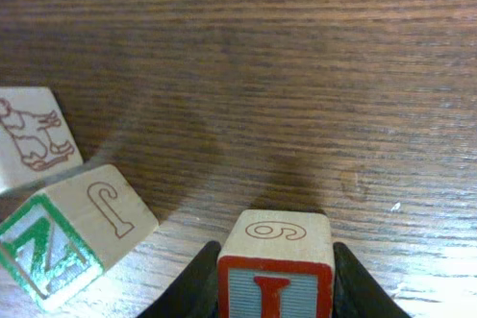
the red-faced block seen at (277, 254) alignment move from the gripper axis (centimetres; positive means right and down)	+0.1, -1.5
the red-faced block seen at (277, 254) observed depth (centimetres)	7.6
